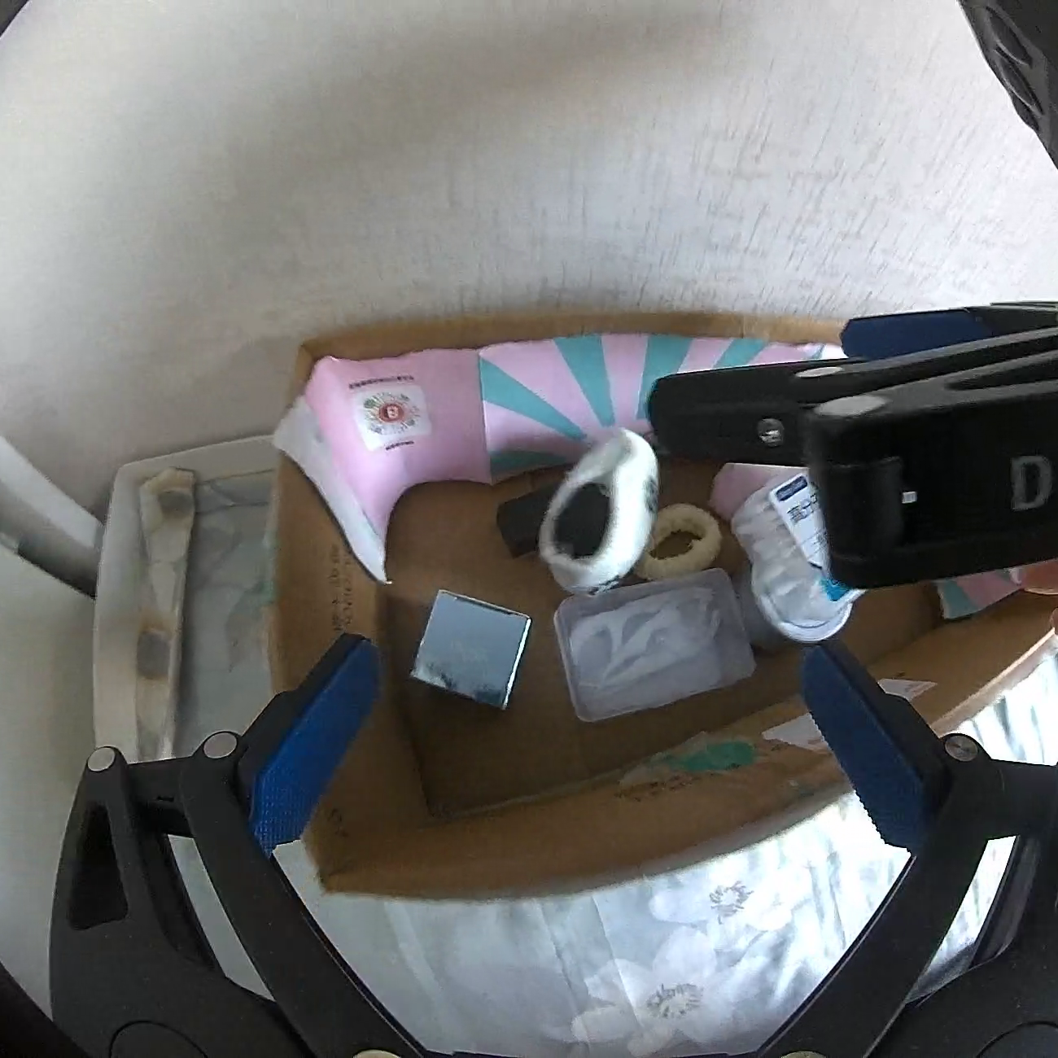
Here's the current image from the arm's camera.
(1) Quick check: the shiny blue cube at pixel column 471, row 648 wider than 2 centimetres? Reply YES or NO.
Solution: YES
(2) Along the viewing direction, how far away is the open cardboard box at pixel column 349, row 570? Round it. Tell me briefly.
Solution: Maybe 17 centimetres.
(3) What's the depth of the floss-pick box at pixel column 789, row 570 in this frame? Round it. Answer in a sentence.
Solution: I'd say 16 centimetres.
